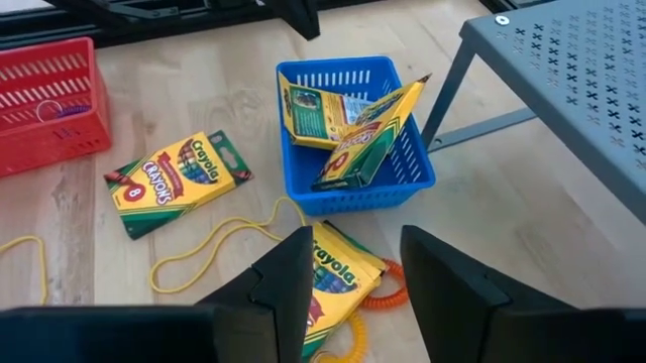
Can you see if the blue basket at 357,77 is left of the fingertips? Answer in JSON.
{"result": false}

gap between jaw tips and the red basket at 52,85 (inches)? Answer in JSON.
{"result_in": 15.5}

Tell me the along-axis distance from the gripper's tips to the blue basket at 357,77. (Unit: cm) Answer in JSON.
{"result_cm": 25.3}

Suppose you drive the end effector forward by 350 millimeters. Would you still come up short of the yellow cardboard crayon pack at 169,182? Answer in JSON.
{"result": false}

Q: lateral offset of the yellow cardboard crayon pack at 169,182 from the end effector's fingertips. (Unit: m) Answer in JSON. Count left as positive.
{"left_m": 0.151}

